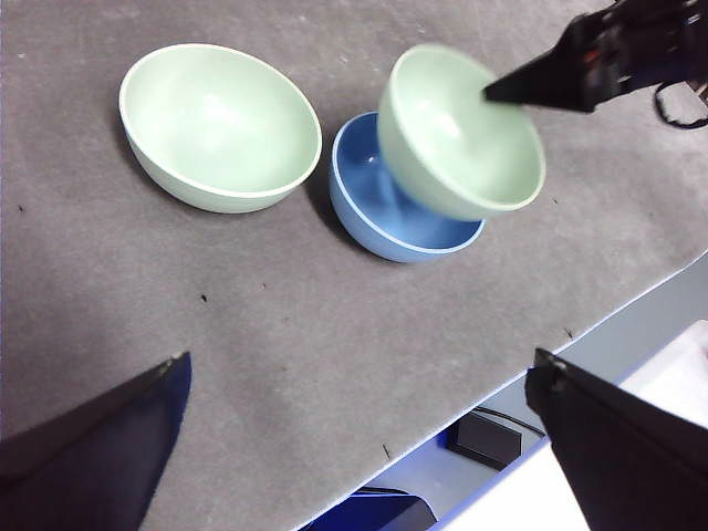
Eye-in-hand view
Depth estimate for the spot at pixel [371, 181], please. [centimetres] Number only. 44.5
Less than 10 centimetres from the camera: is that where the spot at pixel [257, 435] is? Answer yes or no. No.
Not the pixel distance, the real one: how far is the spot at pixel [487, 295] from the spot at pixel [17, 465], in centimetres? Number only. 40.4
